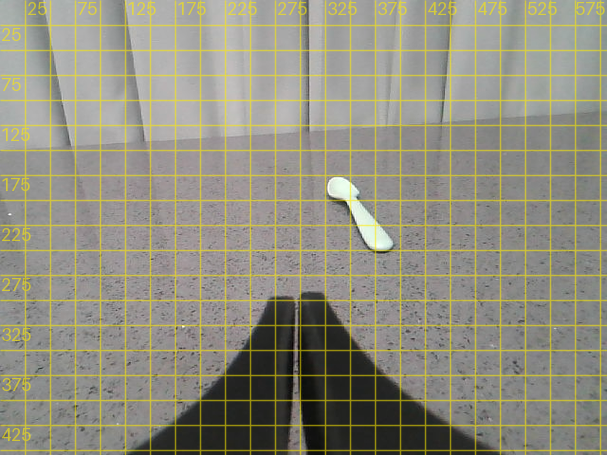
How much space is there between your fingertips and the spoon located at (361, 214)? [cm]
My estimate: 33.7 cm.
